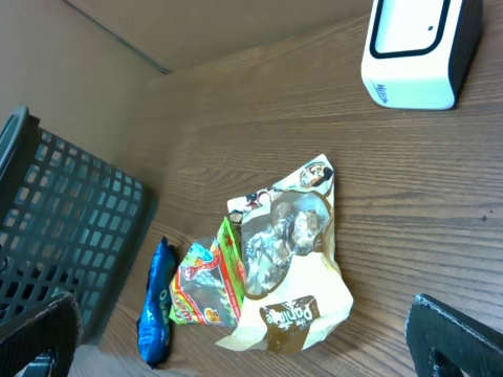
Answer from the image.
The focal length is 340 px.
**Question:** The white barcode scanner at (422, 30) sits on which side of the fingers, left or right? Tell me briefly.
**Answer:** With the gripper as reference, the white barcode scanner at (422, 30) sits to the right.

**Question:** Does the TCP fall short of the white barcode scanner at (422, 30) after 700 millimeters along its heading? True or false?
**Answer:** false

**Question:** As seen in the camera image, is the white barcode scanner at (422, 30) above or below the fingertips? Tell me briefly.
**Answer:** In the camera image, the white barcode scanner at (422, 30) is above the fingertips.

